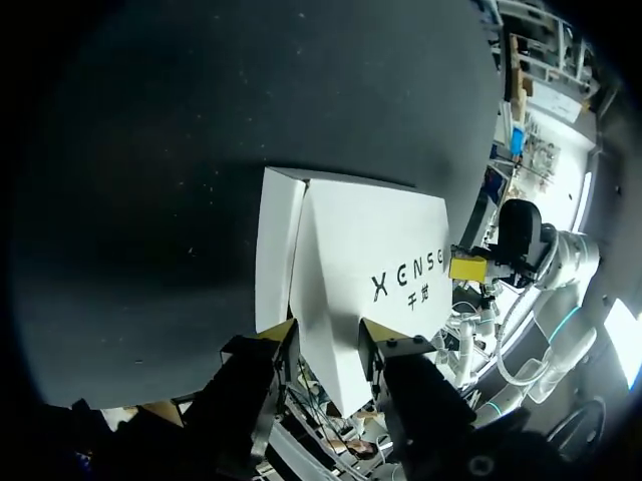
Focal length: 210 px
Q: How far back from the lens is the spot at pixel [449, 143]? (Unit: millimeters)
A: 251mm.
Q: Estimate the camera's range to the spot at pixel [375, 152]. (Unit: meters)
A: It's roughly 0.164m from the lens.
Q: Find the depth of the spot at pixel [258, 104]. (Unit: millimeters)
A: Roughly 88mm from the viewpoint.
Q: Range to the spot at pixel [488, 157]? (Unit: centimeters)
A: That's 47.0cm.
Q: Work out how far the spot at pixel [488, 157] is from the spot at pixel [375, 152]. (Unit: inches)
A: Best guess: 22.6in.
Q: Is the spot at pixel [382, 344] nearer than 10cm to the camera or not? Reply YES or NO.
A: YES
